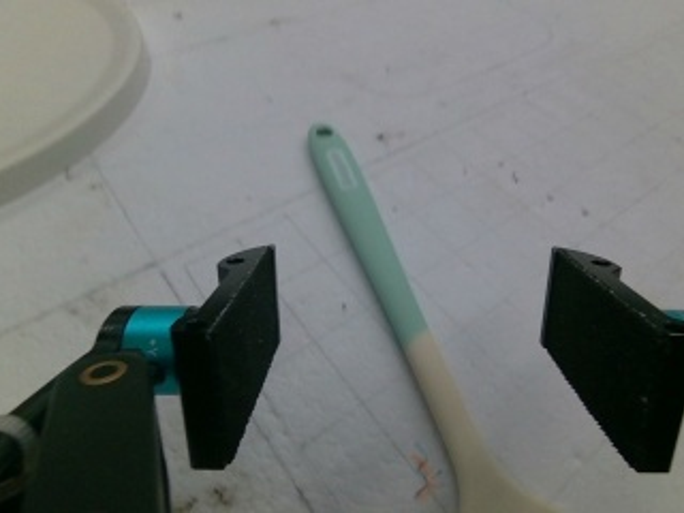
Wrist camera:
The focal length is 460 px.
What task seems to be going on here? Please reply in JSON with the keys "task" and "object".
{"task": "possibly positioning the open gripper to pick something up", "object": "kitchen utensil"}
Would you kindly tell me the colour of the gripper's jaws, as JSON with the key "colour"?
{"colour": "black"}
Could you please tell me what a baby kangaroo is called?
A joey.
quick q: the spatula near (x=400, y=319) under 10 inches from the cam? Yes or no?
yes
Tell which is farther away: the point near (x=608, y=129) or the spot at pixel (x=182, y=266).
the point near (x=608, y=129)
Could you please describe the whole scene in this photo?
Two black gripper jaws are open above a whitish surface marked with faint lines, specks and smudges. A two-toned kitchen utensil, probably a spatula or spoon, lies between them with its wider end running out of the bottom of the view. Part of a pale, rounded object is visible in the top left corner.
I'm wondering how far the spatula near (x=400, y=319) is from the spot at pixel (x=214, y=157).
around 4 inches
